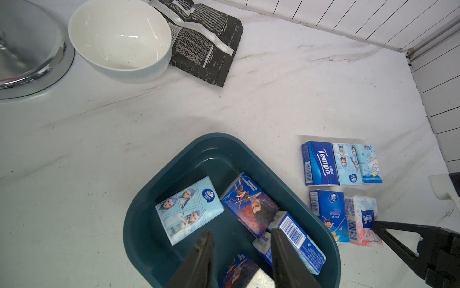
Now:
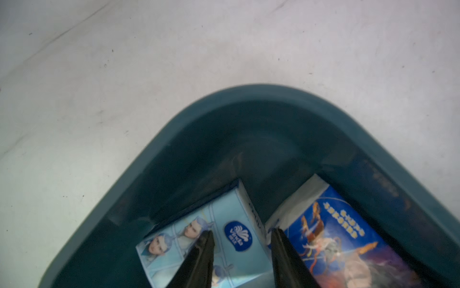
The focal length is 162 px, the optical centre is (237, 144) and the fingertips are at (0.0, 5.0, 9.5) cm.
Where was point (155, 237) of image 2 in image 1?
[167, 200]
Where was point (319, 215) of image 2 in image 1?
[241, 183]
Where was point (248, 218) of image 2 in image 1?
[213, 187]
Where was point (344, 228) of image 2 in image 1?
[249, 187]
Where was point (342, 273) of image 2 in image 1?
[250, 205]
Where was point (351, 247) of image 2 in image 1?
[252, 194]
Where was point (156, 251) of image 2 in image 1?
[167, 206]
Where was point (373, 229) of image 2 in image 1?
[259, 187]
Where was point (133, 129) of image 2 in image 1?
[148, 153]
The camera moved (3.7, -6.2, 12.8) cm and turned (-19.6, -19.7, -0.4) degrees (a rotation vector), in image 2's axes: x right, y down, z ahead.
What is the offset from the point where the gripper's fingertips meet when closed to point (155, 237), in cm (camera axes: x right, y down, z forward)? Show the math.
Same point in image 1: (167, 200)
Lens distortion: small
Without the rotation = (167, 200) rotated by (19.6, 19.7, 0.4) degrees = (229, 140)
Parallax in y = 140 - 237 = -97 px
Pixels from centre = 140 - 144 = -4 px
Depth = (focal length * move down - pixels from centre * move ahead) / parallax = (162 * (-6.2) - (-4) * 12.8) / (-97) = (-1004.4 - (-51.2)) / (-97) = -953.2 / (-97) = 9.8 cm
Right of the camera: about -5.0 cm
Down from the camera: about 5.3 cm
From the fingertips = (right, down, depth) - fingertips = (-5.0, 5.3, 9.8) - (0.0, 5.0, 9.5) = (-5.0, 0.3, 0.3) cm
Between the fingers? no
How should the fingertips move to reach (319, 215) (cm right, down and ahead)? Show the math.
Same point in image 1: (241, 183)
Lens distortion: small
Without the rotation = (241, 183) rotated by (19.6, 19.7, 0.4) degrees = (299, 127)
Parallax in y = 127 - 215 = -88 px
Pixels from centre = 127 - 144 = -17 px
Depth = (focal length * move down - pixels from centre * move ahead) / parallax = (162 * (-6.2) - (-17) * 12.8) / (-88) = (-1004.4 - (-217.6)) / (-88) = -786.8 / (-88) = 8.9 cm
Right of the camera: about 4.4 cm
Down from the camera: about 3.7 cm
From the fingertips = (right, down, depth) - fingertips = (4.4, 3.7, 8.9) - (0.0, 5.0, 9.5) = (4.4, -1.3, -0.6) cm
Between the fingers? maybe
